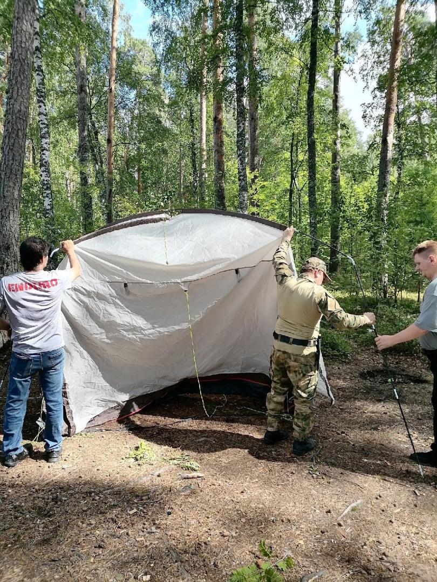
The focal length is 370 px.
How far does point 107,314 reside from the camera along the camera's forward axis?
417 centimetres

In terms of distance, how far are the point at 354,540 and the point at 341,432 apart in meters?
1.60

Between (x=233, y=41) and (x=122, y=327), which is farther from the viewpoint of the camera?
(x=233, y=41)

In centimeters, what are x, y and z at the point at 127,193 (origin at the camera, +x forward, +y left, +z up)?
(1564, 383, 410)

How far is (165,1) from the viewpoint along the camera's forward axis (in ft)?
30.9

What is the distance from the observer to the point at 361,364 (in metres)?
6.13

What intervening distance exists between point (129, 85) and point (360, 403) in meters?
15.8

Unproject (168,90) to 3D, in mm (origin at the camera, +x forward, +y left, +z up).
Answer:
(20094, 2702, 10880)

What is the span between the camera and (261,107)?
1025 cm

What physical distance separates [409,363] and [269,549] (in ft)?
15.7

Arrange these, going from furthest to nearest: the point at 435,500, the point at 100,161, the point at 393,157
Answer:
the point at 100,161 → the point at 393,157 → the point at 435,500

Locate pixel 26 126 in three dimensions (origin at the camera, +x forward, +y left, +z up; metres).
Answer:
(5.29, 2.74, 2.34)

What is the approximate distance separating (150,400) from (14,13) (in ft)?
18.4

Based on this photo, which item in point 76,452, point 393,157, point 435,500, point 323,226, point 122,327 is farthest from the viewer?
point 393,157

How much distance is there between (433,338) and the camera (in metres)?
3.02

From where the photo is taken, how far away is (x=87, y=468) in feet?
10.5

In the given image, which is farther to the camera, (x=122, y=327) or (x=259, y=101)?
(x=259, y=101)

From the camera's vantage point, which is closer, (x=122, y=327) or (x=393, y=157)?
(x=122, y=327)

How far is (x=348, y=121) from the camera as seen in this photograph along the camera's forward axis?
28359 mm

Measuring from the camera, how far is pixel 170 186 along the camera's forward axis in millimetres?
29484

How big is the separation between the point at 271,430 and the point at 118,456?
4.80 ft

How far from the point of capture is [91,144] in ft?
53.4

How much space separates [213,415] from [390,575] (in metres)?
2.51
